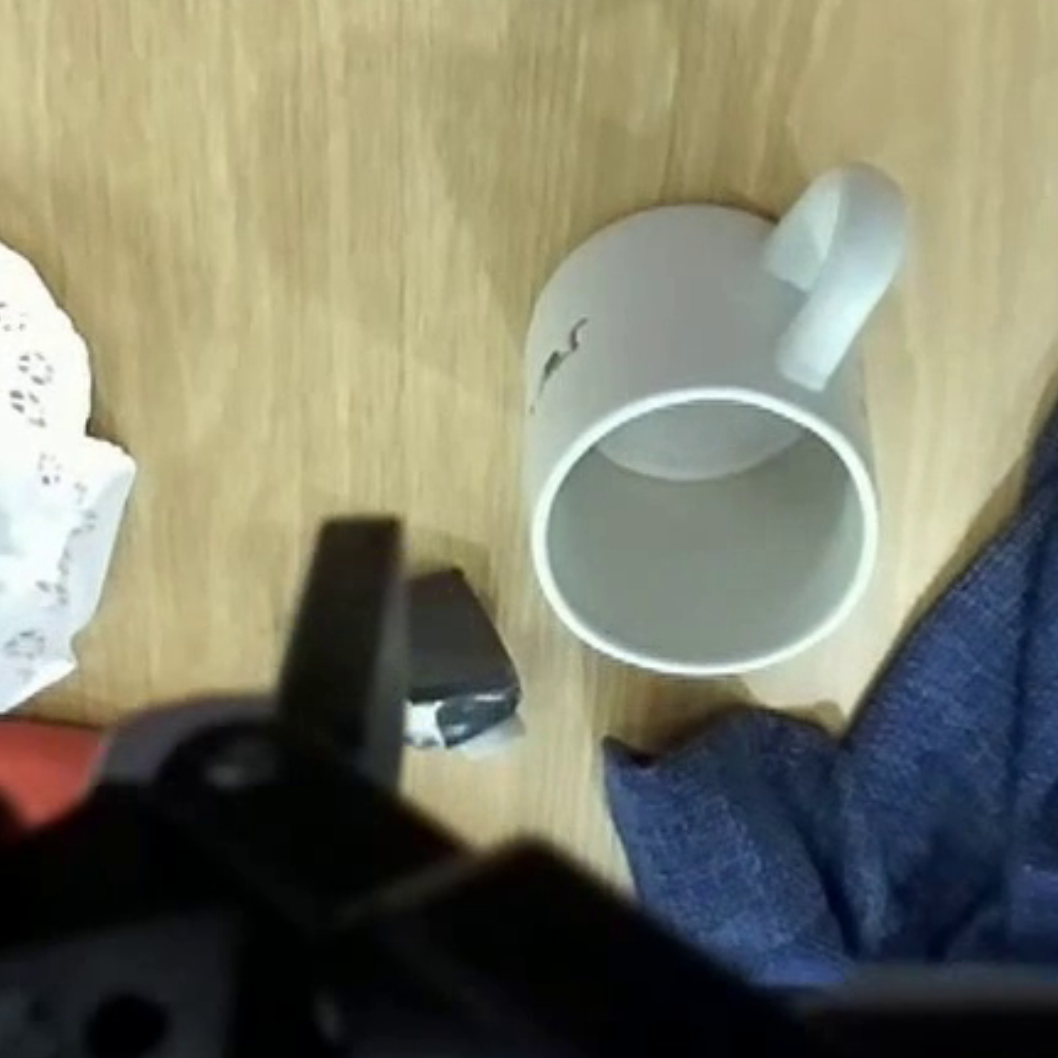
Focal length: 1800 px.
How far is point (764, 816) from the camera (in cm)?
60.1
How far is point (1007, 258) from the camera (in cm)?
53.0
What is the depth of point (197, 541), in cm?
57.9
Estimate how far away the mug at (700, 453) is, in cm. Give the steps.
Physical size ≈ 13.1 cm
Opposite edges: (681, 674), (723, 207)
Size in pixels = √((723 − 681)² + (674 − 207)²) = 469 px
Distance from the camera = focal length × physical size / size in pixels = 1800 × 13.1 / 469 = 50.3 cm
